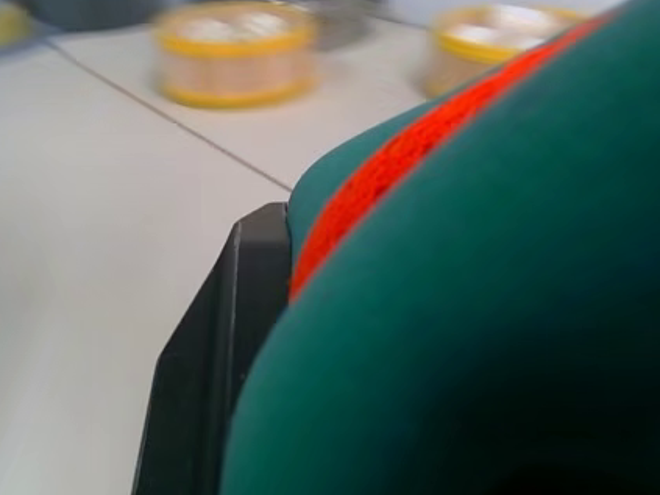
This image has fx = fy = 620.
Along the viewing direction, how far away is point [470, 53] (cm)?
Around 47.0 cm
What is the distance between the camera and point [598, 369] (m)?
Around 0.068 m
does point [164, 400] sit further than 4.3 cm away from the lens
Yes
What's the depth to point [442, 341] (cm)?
Around 6.7 cm
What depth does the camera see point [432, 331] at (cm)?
Around 6.7 cm
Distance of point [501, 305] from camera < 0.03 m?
No
